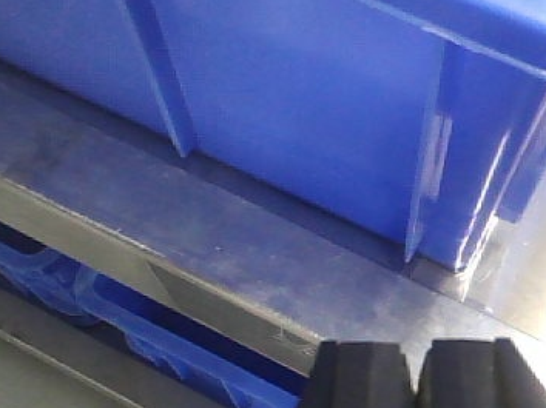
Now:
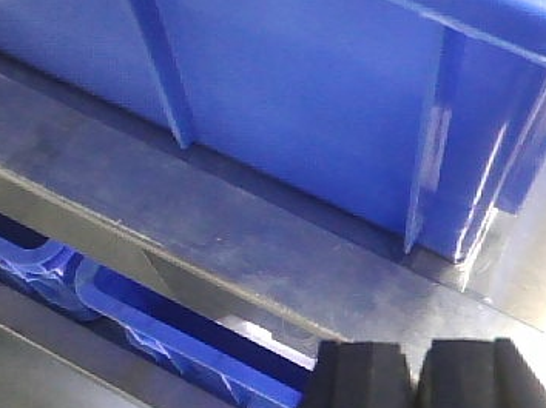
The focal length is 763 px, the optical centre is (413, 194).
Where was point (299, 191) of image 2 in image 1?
[299, 200]
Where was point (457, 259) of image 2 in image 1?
[457, 268]
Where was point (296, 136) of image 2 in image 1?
[296, 145]
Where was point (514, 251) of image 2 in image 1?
[514, 260]
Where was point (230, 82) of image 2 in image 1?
[230, 91]
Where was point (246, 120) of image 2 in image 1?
[245, 129]
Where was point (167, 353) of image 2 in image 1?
[166, 358]
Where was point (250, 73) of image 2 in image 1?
[250, 82]
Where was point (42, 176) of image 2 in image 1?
[41, 185]
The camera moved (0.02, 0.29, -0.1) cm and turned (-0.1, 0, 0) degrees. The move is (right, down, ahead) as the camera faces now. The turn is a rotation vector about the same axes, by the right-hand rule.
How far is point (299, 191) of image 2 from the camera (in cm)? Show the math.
Match in image 1: (299, 200)
Lens distortion: small
With the camera's turn undone = (299, 200) rotated by (0.1, 0, 0) degrees = (299, 199)
Parallax in y = 199 - 191 = 8 px, too small to triangulate
Depth by eye ~ 31.1 cm
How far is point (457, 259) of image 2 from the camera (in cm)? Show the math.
Match in image 1: (457, 268)
Lens distortion: small
With the camera's turn undone = (457, 268) rotated by (0.1, 0, 0) degrees = (457, 267)
Parallax in y = 267 - 259 = 8 px, too small to triangulate
Depth by eye ~ 30.4 cm
